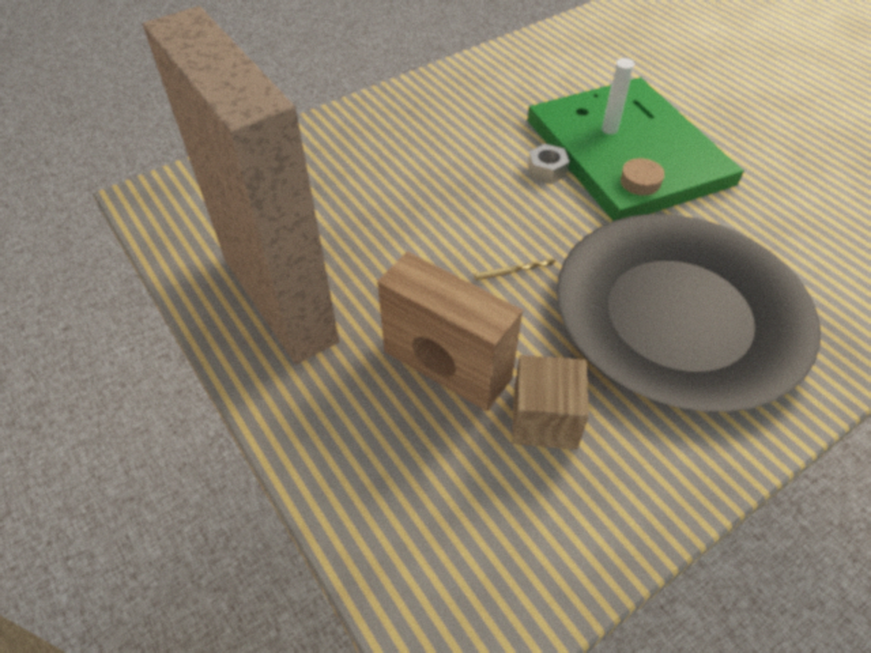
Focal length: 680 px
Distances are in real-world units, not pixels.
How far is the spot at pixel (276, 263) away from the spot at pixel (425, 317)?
Approx. 10 cm.
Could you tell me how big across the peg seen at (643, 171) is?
Approx. 3 cm.
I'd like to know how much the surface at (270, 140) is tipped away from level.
Approx. 90°.
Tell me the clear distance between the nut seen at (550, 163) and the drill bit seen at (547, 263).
Approx. 10 cm.
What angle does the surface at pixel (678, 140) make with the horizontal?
Approx. 0°.
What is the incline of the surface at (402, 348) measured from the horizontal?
Approx. 90°.
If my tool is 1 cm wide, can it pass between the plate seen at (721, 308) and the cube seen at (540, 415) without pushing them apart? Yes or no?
Yes.
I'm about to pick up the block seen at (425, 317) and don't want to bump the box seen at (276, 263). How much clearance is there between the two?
Approx. 3 cm.
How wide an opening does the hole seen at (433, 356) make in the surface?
Approx. 4 cm.
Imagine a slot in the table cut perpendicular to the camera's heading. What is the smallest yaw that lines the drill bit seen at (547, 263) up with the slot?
Approx. 15°.
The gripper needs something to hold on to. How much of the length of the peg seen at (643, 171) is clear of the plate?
Approx. 1 cm.
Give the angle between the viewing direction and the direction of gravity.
Approx. 38°.
